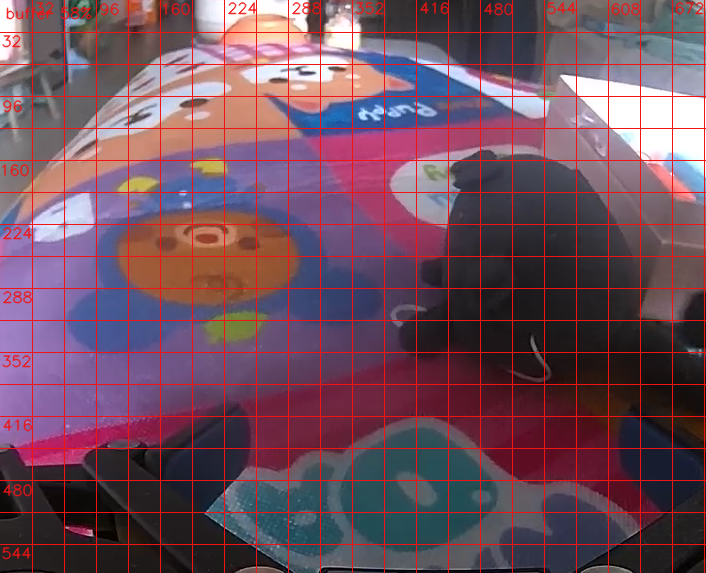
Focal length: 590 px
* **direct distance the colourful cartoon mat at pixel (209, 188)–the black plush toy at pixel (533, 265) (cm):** 19.5
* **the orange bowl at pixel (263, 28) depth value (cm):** 83.4
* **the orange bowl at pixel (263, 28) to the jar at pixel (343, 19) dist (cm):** 42.8
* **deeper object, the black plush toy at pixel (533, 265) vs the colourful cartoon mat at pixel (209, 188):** colourful cartoon mat
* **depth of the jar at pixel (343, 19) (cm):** 120.1
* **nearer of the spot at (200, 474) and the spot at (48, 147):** spot at (200, 474)
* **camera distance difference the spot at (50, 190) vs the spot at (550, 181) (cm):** 12.6
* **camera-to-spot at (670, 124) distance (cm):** 34.3
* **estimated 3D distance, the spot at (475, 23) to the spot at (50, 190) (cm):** 238.3
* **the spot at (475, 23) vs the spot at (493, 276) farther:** spot at (475, 23)
